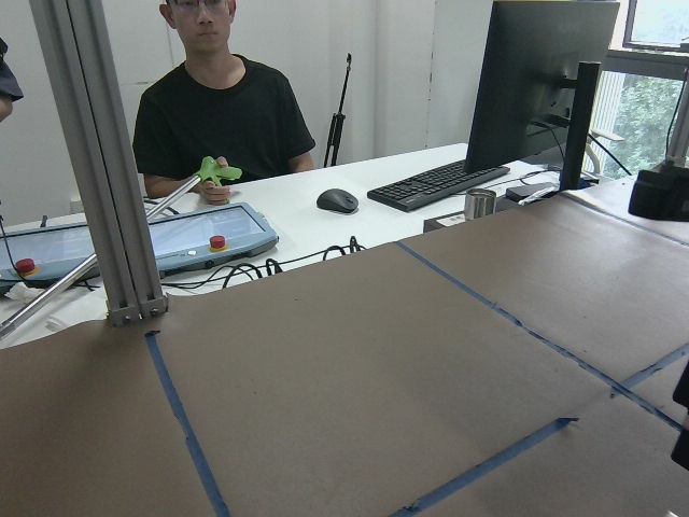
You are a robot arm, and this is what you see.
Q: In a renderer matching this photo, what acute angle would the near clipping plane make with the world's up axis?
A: 28°
